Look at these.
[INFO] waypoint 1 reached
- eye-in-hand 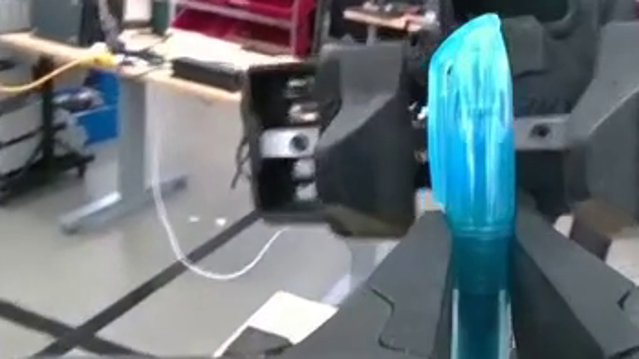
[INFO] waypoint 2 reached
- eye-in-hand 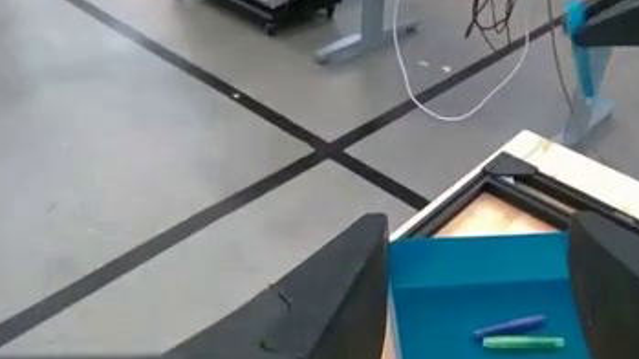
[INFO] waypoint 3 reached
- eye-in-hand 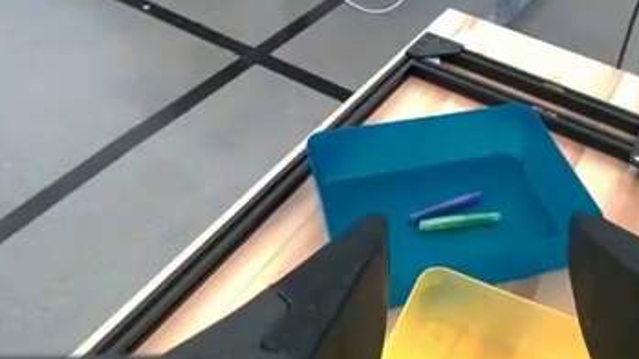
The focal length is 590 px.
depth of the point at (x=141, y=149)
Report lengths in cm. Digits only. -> 198
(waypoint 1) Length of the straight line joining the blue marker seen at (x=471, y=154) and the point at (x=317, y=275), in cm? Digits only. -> 256
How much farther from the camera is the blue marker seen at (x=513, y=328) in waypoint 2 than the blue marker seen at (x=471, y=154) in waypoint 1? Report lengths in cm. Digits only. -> 52
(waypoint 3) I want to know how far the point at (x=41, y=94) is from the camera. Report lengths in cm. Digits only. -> 218
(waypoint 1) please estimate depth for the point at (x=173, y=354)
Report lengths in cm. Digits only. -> 212
